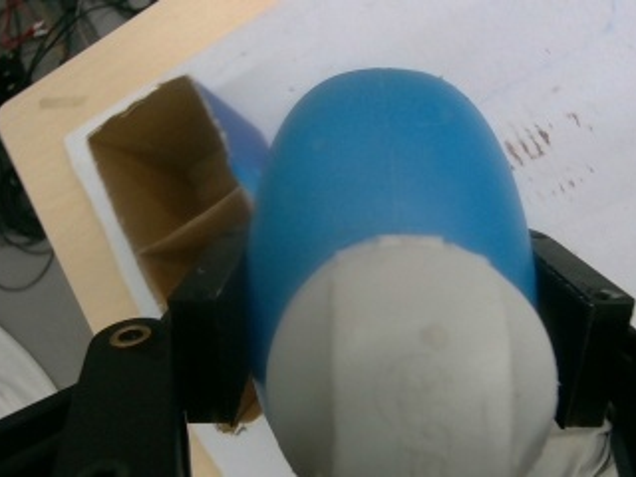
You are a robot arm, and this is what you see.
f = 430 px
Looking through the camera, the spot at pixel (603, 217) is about 41 centimetres away.
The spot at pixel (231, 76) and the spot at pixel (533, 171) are 34 centimetres apart.
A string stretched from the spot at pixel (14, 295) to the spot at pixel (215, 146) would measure 128 centimetres.
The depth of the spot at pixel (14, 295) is 139 centimetres.
